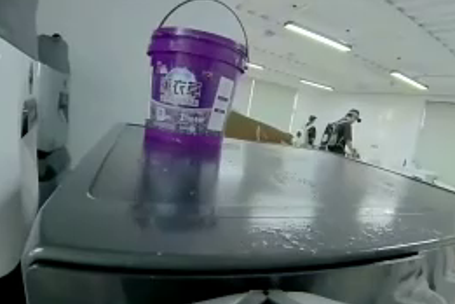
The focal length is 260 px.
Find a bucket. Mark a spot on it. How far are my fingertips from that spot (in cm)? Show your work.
Where the fingertips would meet: at (279, 278), depth: about 11.0 cm
Bucket: at (197, 69), depth: about 36.5 cm
Forward = object depth - fingertip depth = 36.5 - 11.0 = 25.5 cm
Right of the fingertips: about -10.0 cm
Down from the fingertips: about -18.2 cm
Distance = sqrt(forward^2 + right^2 + down^2) = sqrt(25.5^2 + (-10.0)^2 + (-18.2)^2) = 32.9 cm
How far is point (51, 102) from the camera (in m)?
0.781
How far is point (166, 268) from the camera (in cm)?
10.4
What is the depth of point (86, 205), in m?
0.118
